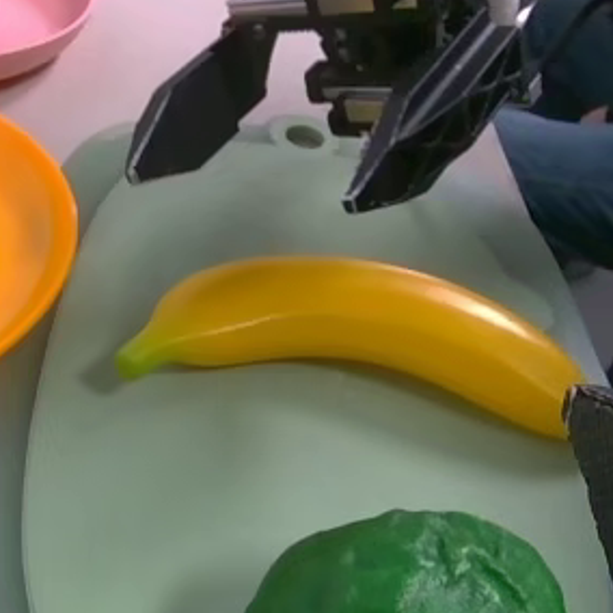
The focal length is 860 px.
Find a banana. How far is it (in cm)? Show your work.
Location: (275, 307)
Opposite edges: (157, 306), (578, 366)
Size in the image = √((578 − 157)² + (366 − 306)²) = 425 px
Actual size ≈ 13.8 cm
Distance from the camera = focal length × actual size / size in the image = 860 × 13.8 / 425 = 27.9 cm
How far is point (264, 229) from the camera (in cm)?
33.9
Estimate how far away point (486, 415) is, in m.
0.28
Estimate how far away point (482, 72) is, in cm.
21.8
